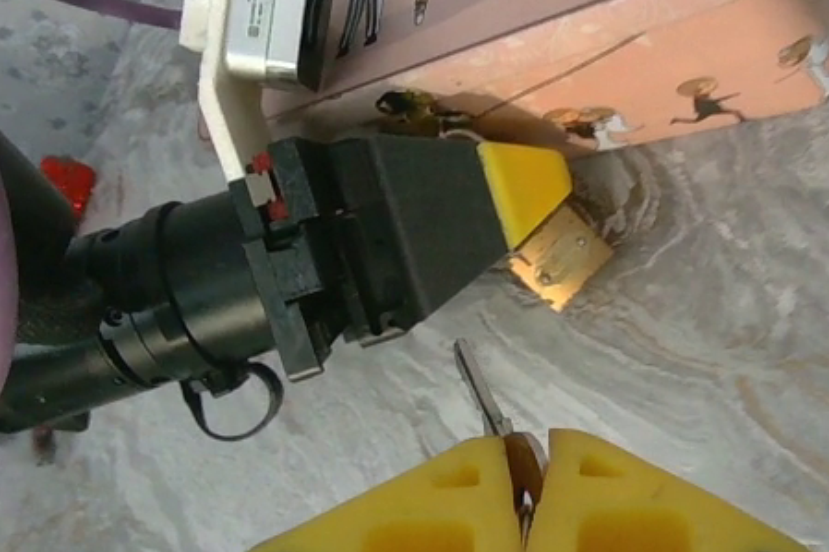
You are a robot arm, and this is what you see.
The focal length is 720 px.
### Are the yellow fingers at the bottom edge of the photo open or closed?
Closed on an object

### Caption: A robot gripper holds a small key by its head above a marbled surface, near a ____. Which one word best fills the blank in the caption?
Padlock

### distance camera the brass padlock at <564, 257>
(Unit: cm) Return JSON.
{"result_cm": 23.4}

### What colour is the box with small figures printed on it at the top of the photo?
Pink or peach

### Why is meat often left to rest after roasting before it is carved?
Resting helps the meat keep more of its juices when it is cut.

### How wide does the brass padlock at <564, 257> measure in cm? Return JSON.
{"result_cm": 2.8}

